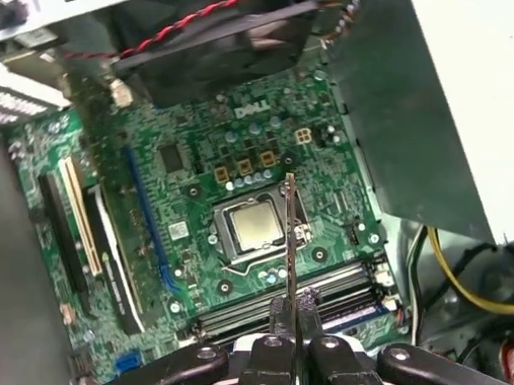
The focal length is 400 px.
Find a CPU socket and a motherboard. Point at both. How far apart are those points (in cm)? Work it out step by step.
CPU socket: pixel (250, 220), depth ≈ 29.9 cm
Motherboard: pixel (155, 203), depth ≈ 30.2 cm
Offset across the image ≈ 7.3 cm
Depth offset = 30.2 - 29.9 = 0.3 cm
Total distance = √(offset across the image² + depth offset²) = √(7.3² + 0.3²) = 7.3 cm
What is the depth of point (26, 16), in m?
0.148
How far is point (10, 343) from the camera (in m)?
0.238
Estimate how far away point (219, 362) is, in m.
0.100
